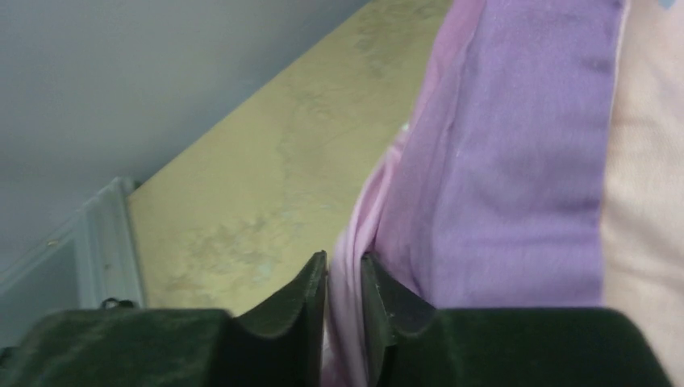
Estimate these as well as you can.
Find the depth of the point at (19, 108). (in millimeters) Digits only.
384
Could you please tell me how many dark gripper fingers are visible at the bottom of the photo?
There are two dark gripper fingers visible.
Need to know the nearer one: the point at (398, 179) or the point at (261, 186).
point at (398, 179)
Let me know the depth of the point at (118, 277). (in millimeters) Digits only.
435
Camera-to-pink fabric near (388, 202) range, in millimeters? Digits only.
168
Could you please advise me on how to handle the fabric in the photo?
Please grip it gently and lift it slowly, so that it doesn't snag or stretch.
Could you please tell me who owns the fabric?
I'm sorry, but I can't tell who owns it from the photo.
